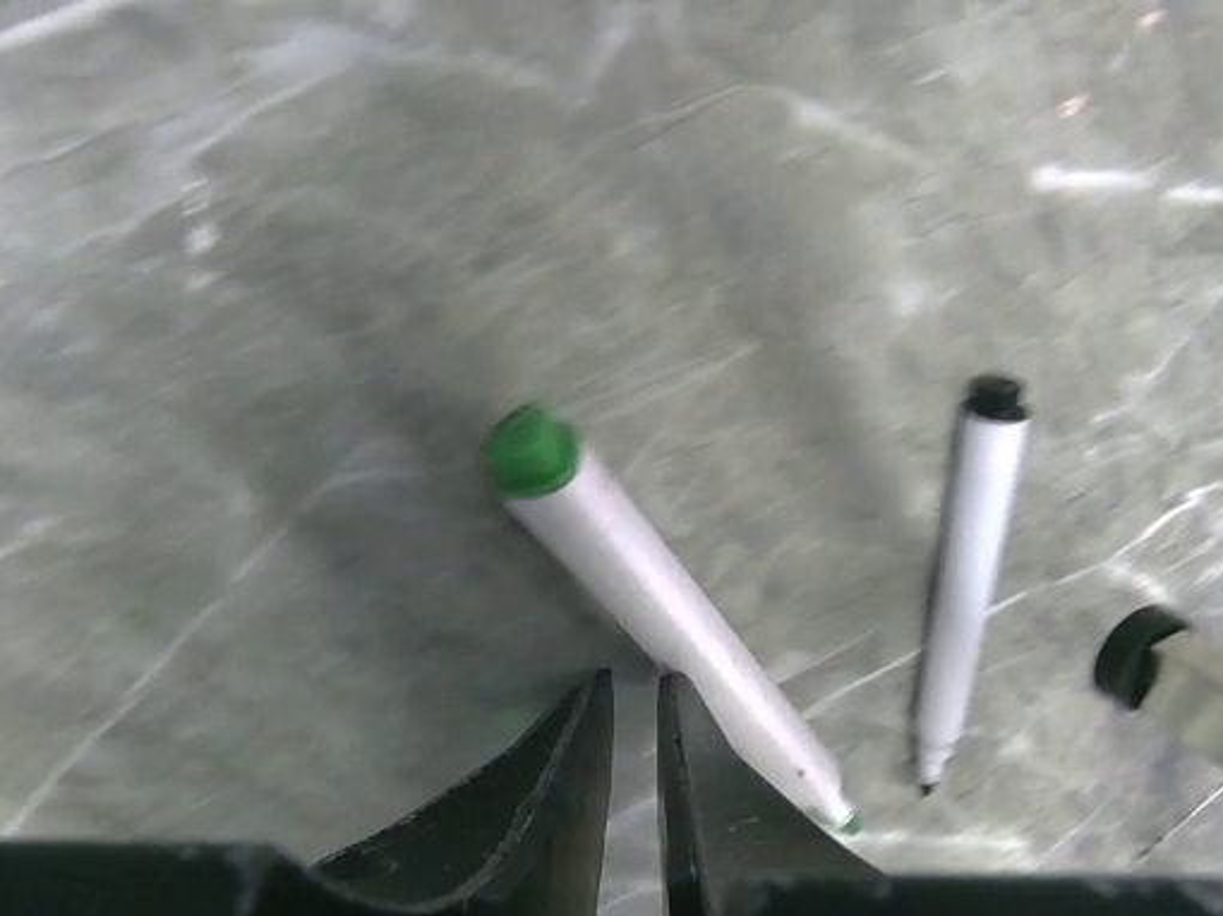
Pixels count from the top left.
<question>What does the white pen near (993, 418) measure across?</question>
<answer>My estimate is 1.1 centimeters.</answer>
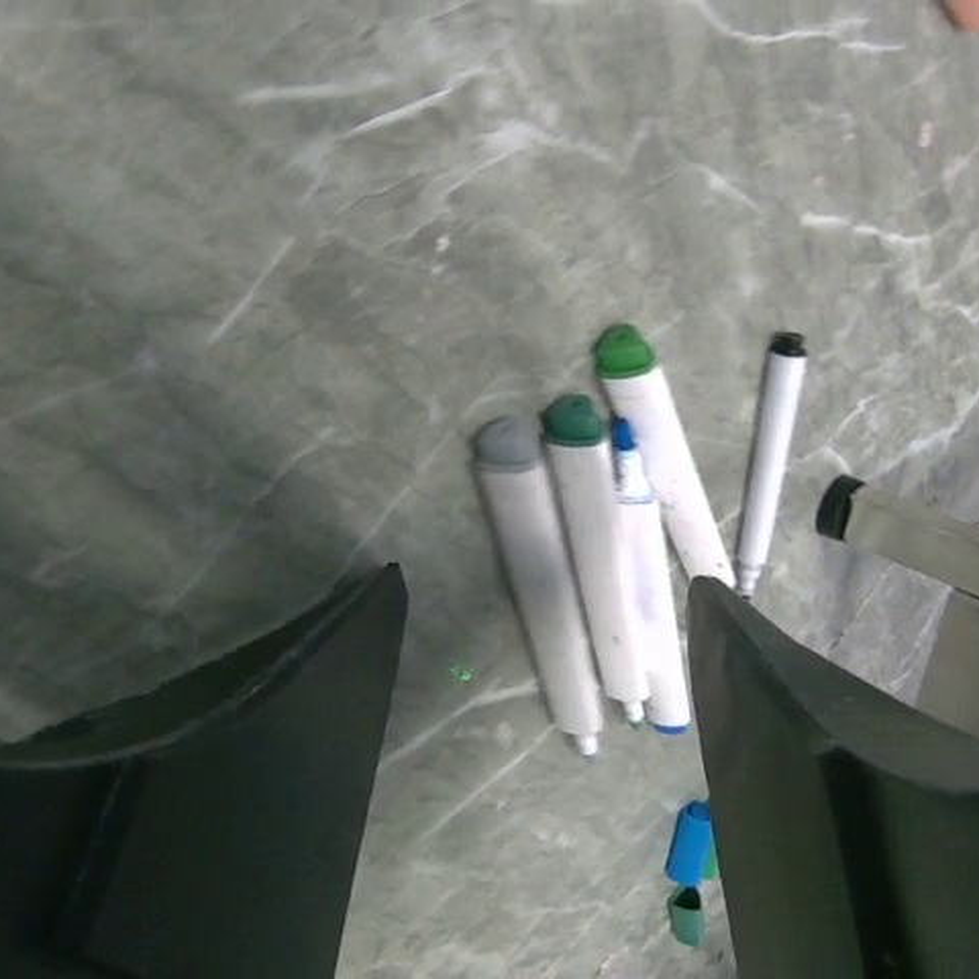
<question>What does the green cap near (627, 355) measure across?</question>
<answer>My estimate is 1.2 centimeters.</answer>
